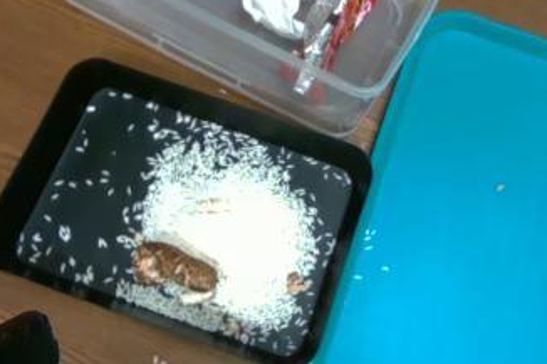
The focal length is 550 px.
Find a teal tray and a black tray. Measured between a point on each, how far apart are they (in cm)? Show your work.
Teal tray: at (531, 234), depth ≈ 47.9 cm
Black tray: at (106, 96), depth ≈ 48.1 cm
Offset across the image ≈ 39.3 cm
Depth offset = 48.1 - 47.9 = 0.2 cm
Straight-line distance = sqrt(offset across the image^2 + depth offset^2) = sqrt(39.3^2 + 0.2^2) = 39.3 cm
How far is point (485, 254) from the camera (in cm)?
46.9
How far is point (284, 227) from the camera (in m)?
0.46
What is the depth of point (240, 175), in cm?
46.9
